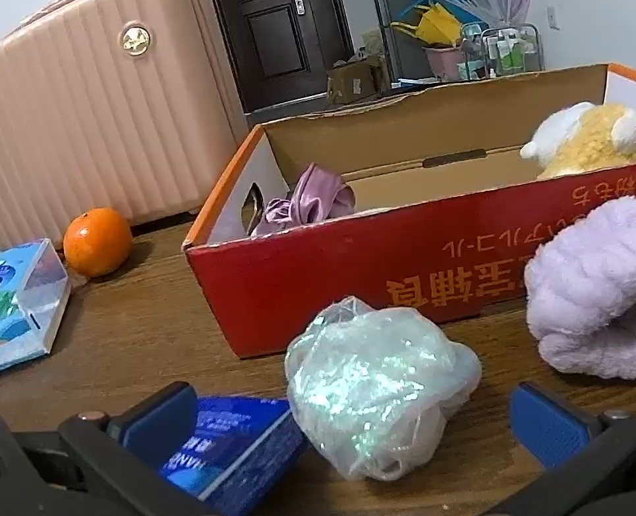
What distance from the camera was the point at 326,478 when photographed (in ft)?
0.591

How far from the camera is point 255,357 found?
0.258 metres

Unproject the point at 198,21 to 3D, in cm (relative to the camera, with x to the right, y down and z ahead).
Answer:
(-11.2, -21.4, 40.2)

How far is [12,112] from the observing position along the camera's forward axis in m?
0.393

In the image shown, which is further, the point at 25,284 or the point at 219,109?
the point at 219,109

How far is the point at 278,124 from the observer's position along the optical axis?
414 millimetres

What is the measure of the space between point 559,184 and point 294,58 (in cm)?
465.5

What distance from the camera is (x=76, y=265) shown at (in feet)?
1.264

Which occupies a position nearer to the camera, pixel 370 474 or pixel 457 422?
pixel 370 474

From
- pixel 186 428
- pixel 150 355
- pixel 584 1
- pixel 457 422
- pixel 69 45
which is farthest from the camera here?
pixel 584 1

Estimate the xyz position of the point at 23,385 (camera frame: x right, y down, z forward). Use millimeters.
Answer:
(-206, 86, 290)

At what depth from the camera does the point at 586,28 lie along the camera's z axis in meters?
1.295

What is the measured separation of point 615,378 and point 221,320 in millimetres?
187

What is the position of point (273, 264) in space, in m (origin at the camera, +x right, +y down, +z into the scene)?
(-0.020, 0.003, 0.223)

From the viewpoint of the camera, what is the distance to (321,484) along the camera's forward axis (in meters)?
0.178

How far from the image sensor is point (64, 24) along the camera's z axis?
1.172 ft

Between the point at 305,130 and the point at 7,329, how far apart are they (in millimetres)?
287

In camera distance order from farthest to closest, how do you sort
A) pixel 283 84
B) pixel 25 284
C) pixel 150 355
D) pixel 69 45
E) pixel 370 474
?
1. pixel 283 84
2. pixel 69 45
3. pixel 25 284
4. pixel 150 355
5. pixel 370 474

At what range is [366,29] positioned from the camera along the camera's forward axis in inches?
168.18

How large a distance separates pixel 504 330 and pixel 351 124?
248mm

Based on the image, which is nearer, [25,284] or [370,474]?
[370,474]

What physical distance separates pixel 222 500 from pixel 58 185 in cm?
39.7

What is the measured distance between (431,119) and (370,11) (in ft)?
14.305
